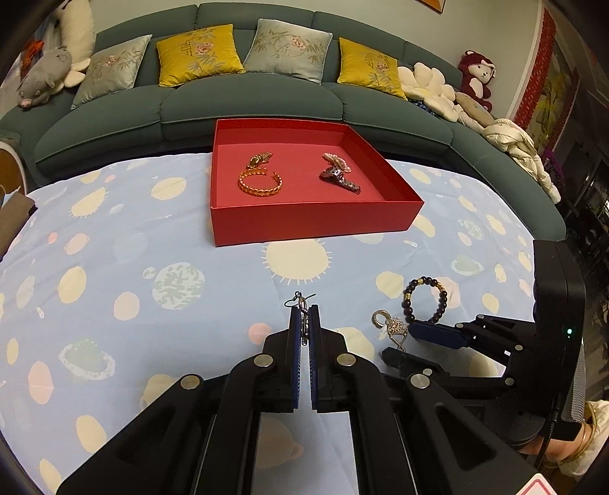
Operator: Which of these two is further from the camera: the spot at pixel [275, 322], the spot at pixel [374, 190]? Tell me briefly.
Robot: The spot at pixel [374, 190] is farther.
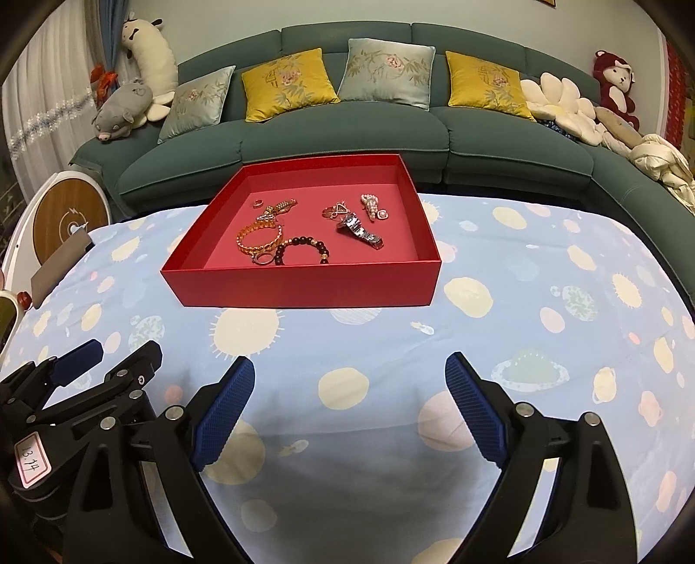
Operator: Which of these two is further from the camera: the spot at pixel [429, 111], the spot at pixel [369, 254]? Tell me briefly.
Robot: The spot at pixel [429, 111] is farther.
